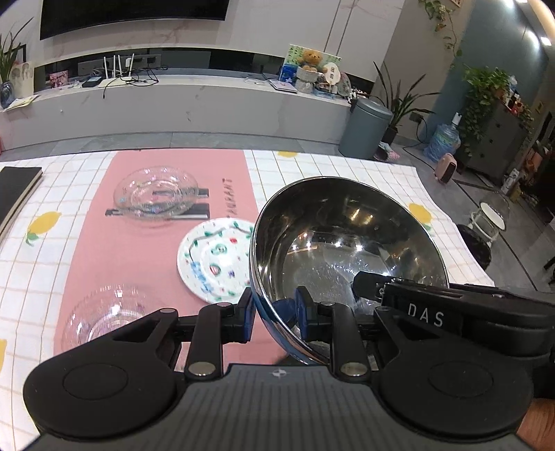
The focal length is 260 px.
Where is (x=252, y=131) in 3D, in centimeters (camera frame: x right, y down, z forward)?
(-16.2, -62.6, 153.3)

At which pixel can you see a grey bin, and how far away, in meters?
[367, 128], 1.459 meters

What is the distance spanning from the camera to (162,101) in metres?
1.222

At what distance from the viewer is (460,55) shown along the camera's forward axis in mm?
1499

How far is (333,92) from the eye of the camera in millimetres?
1570

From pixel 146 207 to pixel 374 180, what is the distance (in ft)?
1.740

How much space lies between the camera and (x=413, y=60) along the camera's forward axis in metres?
1.549

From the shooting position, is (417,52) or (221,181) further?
(417,52)

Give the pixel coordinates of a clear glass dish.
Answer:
[156, 193]

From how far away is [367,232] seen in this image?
0.667 feet

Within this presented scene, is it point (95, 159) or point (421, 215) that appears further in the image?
point (421, 215)

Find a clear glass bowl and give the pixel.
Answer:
(103, 312)

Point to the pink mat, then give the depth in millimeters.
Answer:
[103, 250], 310 millimeters

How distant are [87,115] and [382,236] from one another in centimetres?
164.9

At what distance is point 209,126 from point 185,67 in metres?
0.483

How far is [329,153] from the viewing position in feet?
5.323

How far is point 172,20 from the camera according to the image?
106.0 centimetres

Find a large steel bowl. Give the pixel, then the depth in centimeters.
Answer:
(347, 250), 20.2 centimeters

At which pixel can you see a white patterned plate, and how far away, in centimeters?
(215, 260), 34.4 centimeters

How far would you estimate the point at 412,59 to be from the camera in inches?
60.93

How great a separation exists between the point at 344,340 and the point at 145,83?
5.134ft

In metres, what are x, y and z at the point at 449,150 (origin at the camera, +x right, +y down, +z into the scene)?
(1.647, -0.787, 2.020)

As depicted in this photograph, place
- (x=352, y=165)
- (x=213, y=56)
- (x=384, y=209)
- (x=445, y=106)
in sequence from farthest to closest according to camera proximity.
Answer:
(x=445, y=106)
(x=213, y=56)
(x=352, y=165)
(x=384, y=209)
